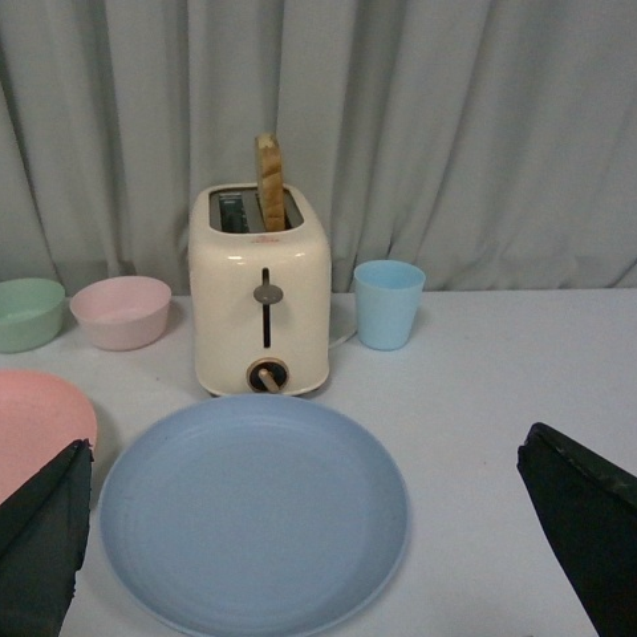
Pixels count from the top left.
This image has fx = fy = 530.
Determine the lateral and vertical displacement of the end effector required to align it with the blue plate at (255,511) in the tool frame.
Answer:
right 2 millimetres and down 261 millimetres
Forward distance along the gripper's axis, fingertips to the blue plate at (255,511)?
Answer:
206 millimetres
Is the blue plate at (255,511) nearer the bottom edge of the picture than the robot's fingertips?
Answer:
yes
